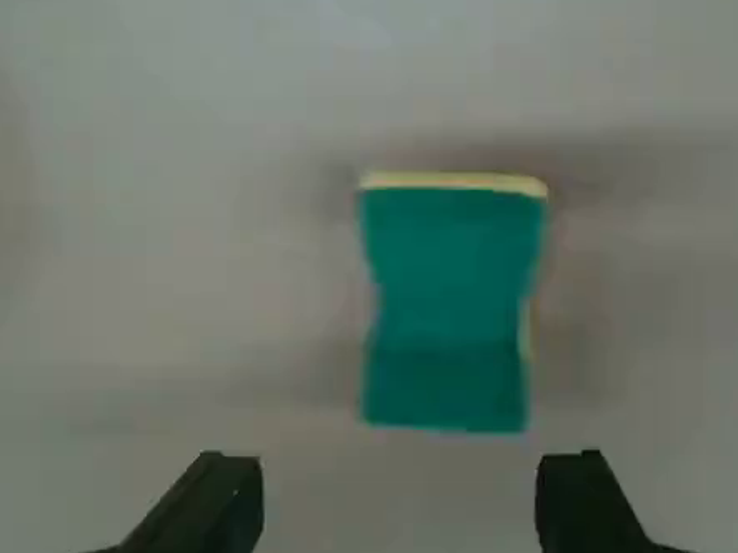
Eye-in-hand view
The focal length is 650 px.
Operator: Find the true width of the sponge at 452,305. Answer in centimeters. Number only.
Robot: 5.8
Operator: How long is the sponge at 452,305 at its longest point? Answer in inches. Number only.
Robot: 4.0
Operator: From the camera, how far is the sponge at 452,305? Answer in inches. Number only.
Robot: 9.9
